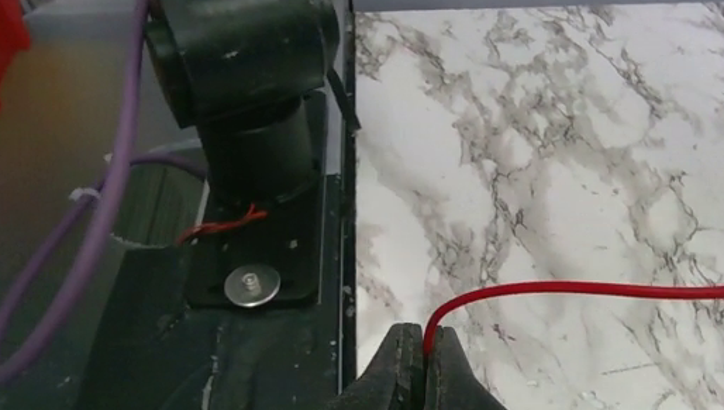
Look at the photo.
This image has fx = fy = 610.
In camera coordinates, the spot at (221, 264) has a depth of 0.35 m.
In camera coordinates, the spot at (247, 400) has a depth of 0.29 m.
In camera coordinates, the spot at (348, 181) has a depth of 0.41 m.
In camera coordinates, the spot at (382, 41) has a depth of 0.54 m.
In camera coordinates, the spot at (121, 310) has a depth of 0.34 m.
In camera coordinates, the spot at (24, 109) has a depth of 0.49 m.
